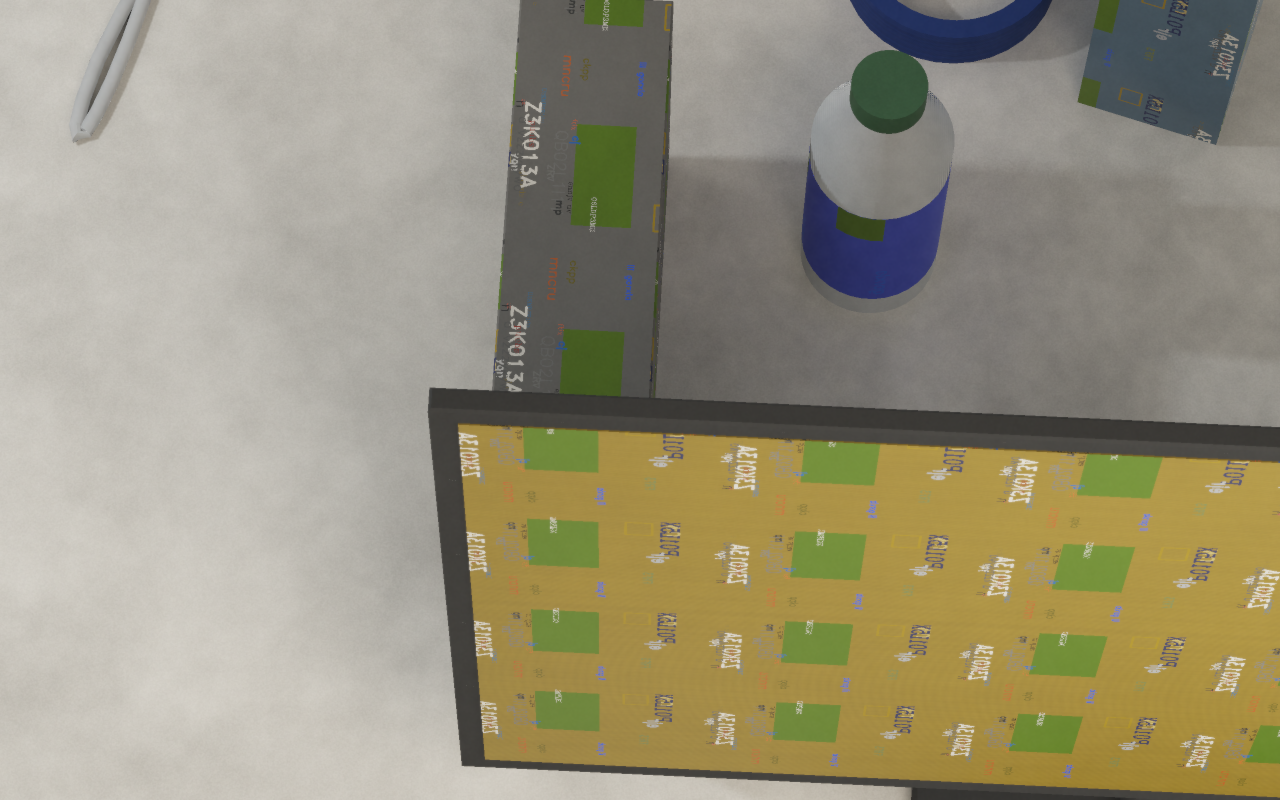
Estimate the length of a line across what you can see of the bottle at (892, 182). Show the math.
Physical size ≈ 5.6 cm
Edges: (807, 174), (947, 188)
Size in pixels = √((947 - 807)² + (188 - 174)²) = 141 px
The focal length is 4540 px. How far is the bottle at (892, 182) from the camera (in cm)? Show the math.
Distance = focal length · physical size / size in pixels = 4540 · 5.6 / 141 = 180.3 cm
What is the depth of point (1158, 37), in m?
1.858
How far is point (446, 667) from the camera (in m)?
1.836
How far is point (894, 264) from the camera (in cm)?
185.3
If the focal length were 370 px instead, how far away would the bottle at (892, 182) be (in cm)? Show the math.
Distance = focal length · physical size / size in pixels = 370 · 5.6 / 141 = 14.7 cm
